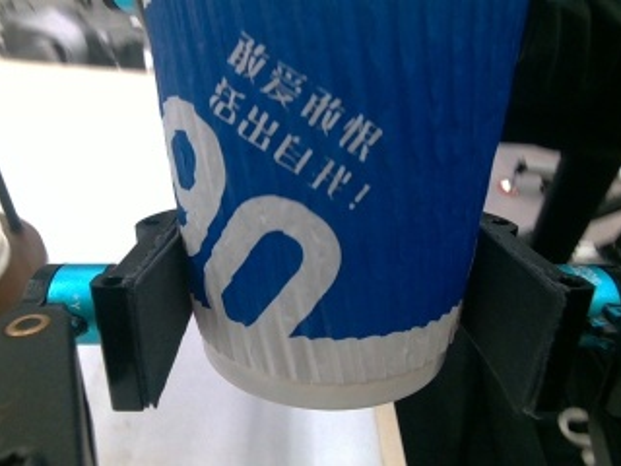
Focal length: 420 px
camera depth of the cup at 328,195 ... 6.7 cm.
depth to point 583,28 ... 28.8 cm.
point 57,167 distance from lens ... 33.2 cm.
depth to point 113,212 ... 30.1 cm.
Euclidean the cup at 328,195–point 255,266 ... 1.9 cm.
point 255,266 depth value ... 7.5 cm.
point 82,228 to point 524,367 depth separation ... 20.6 cm.
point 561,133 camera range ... 34.7 cm.
